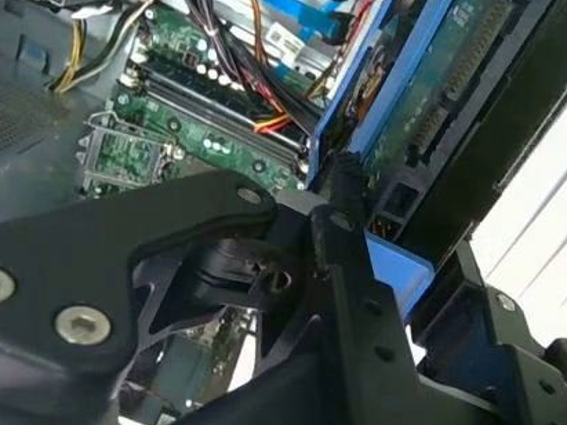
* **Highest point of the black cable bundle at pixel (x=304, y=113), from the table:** 3.5 in
